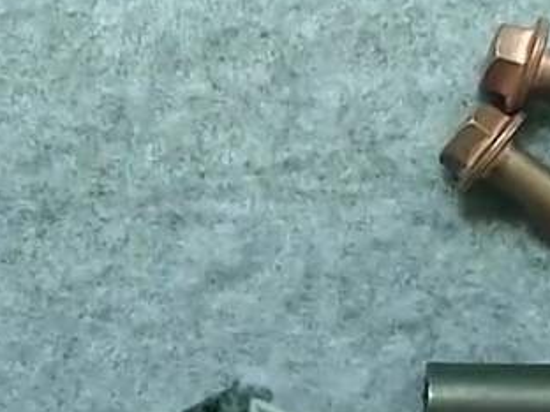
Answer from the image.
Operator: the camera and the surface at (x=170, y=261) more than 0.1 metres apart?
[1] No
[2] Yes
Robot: [2] Yes
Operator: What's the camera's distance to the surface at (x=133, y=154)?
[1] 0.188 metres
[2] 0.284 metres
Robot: [1] 0.188 metres
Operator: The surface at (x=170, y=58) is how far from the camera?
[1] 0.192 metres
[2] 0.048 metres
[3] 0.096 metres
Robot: [1] 0.192 metres
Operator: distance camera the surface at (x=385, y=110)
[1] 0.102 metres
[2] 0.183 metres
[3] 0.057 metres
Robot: [2] 0.183 metres
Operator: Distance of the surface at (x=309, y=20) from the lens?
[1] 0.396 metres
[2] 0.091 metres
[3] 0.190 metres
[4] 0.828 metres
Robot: [3] 0.190 metres
